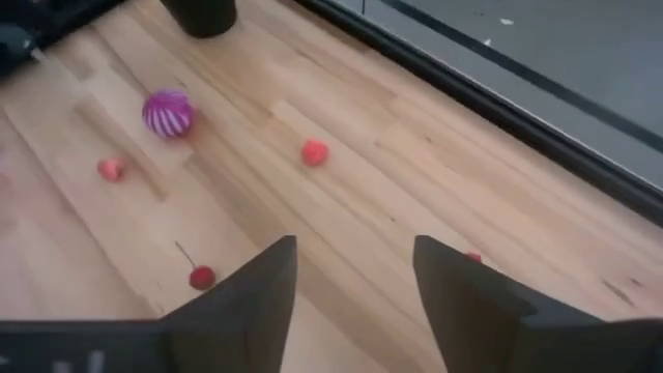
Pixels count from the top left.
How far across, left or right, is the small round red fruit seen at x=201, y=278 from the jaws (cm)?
Left by 12.7 centimetres.
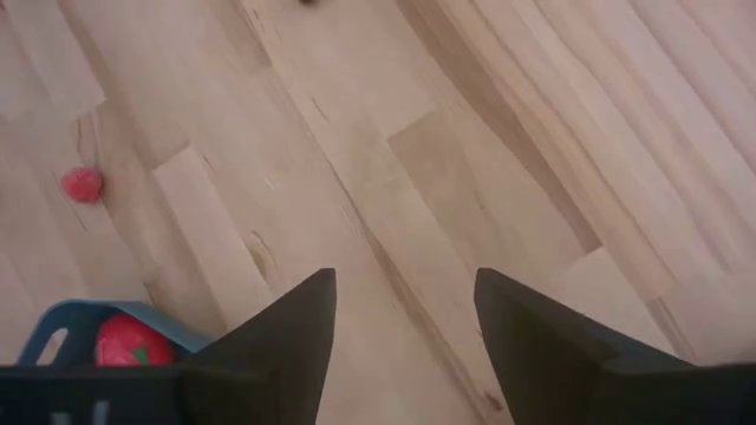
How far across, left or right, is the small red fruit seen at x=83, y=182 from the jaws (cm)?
Left by 25.0 centimetres.
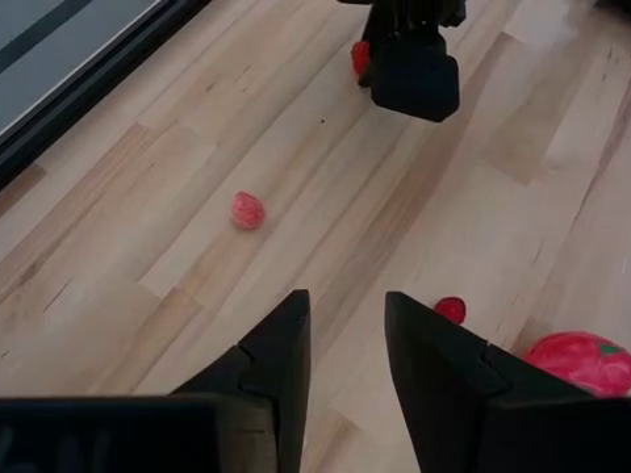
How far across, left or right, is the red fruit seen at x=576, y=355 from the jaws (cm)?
Right by 16.2 centimetres.
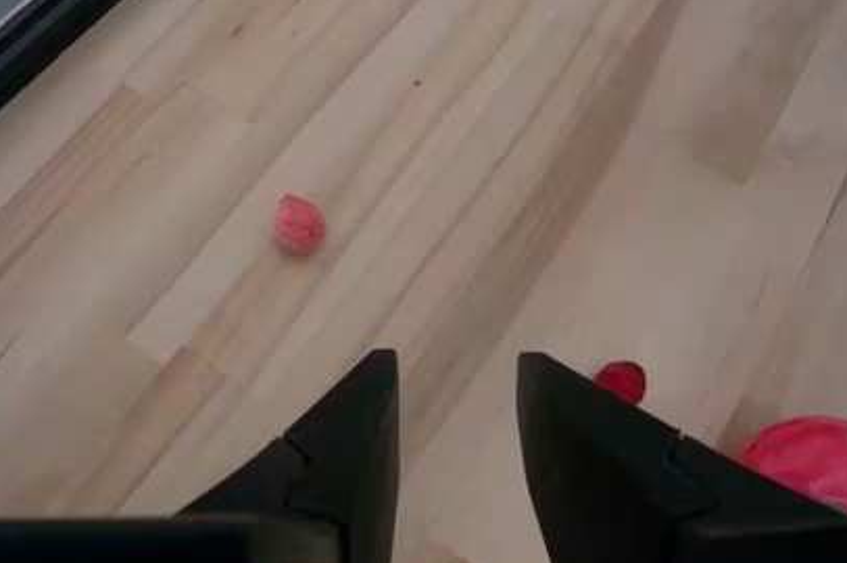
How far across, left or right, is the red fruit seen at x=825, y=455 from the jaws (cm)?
Right by 16.3 centimetres.
